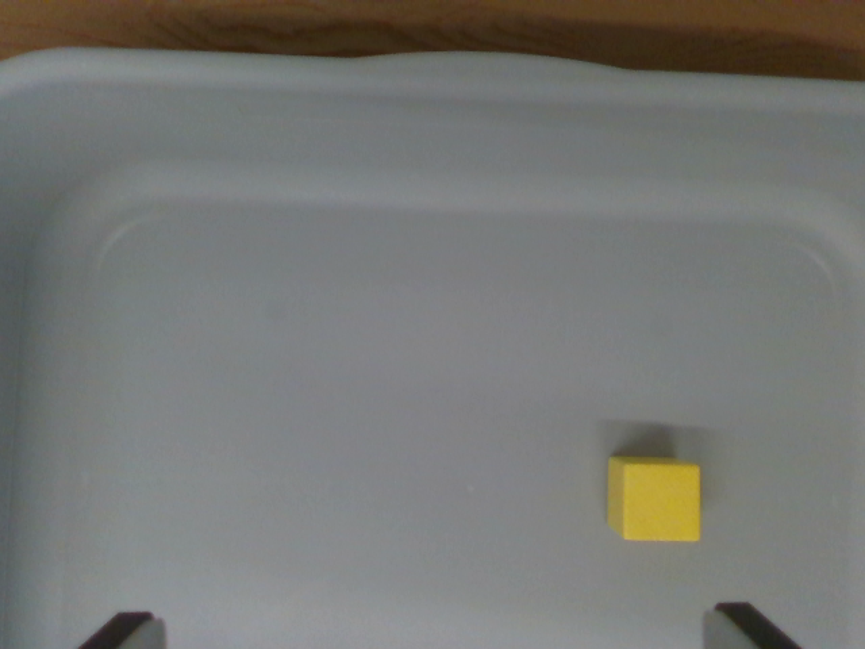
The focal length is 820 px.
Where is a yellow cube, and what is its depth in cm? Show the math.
Position in the image: (653, 492)
Edge pixels: (608, 499), (699, 499)
Apparent span = 699 − 608 = 91 px
Real span ≈ 5.3 cm
Depth = focal length × real span / apparent span = 820 × 5.3 / 91 = 47.8 cm
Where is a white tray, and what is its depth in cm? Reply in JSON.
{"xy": [356, 311], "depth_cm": 52.2}
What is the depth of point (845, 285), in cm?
52.7
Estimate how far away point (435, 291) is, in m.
0.523
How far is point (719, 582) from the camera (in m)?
0.518
